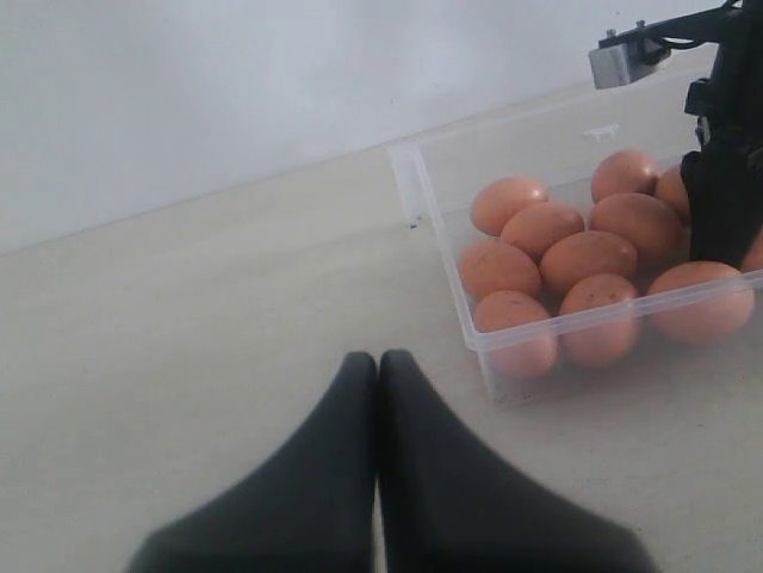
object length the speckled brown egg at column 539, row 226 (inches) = 1.7
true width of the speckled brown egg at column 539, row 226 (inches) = 1.2
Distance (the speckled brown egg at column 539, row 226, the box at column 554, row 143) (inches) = 4.8
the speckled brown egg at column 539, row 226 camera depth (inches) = 14.6
